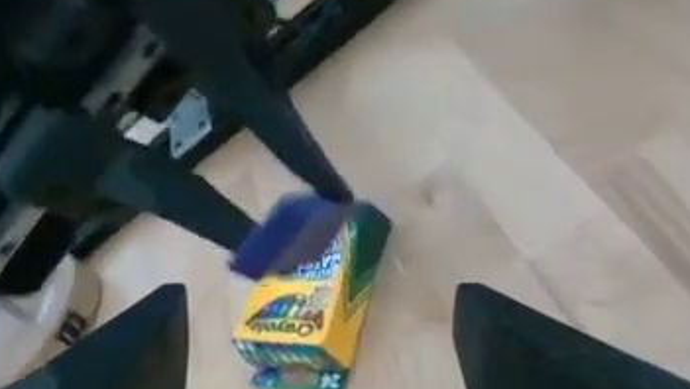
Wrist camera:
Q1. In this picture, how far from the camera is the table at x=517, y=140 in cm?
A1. 38.7 cm

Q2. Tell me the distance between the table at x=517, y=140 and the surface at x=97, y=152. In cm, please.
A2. 27.6 cm

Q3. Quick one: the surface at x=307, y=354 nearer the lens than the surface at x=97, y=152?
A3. No

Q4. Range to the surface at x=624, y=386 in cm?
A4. 7.3 cm

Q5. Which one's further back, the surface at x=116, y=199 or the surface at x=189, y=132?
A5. The surface at x=189, y=132

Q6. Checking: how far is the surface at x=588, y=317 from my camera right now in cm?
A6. 30.0 cm

